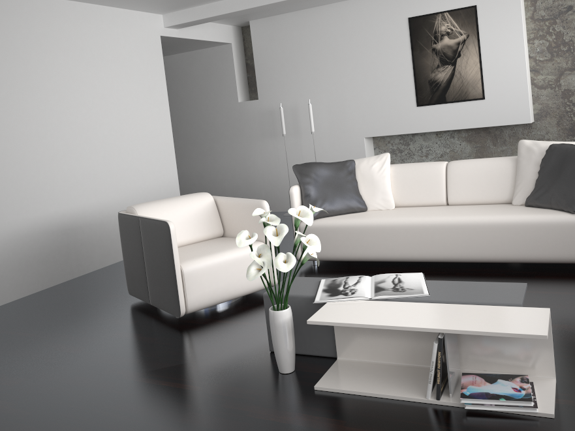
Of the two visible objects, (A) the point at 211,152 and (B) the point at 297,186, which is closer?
(B) the point at 297,186

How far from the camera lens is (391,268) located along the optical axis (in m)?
4.35

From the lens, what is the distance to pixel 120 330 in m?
3.72

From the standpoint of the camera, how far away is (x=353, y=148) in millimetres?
6873

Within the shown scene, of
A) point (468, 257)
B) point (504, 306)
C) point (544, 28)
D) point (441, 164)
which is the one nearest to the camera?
point (504, 306)

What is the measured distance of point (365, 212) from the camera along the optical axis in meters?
4.68

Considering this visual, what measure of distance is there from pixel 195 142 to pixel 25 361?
4.96 metres

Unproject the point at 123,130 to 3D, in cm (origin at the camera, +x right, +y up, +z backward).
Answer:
(-165, 85, -572)

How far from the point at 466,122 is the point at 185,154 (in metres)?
3.91

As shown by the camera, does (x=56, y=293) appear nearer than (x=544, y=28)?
Yes

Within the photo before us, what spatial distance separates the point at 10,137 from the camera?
15.2 ft

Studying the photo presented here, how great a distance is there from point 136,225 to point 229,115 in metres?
3.95

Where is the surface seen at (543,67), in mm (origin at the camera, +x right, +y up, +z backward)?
(2726, 1568, -5942)

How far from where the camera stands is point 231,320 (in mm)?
3652

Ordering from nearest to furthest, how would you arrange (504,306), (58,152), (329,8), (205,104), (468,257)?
(504,306) < (468,257) < (58,152) < (329,8) < (205,104)

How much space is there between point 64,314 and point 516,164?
3.51 meters

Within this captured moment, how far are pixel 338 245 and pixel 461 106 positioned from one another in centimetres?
268

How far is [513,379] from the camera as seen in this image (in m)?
2.40

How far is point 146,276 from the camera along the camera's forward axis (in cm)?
396

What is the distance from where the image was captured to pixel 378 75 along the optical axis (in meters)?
6.53

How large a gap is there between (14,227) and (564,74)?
547cm

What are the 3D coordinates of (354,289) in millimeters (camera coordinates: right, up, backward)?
(330, -361, -2873)

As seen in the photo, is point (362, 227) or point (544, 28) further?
point (544, 28)
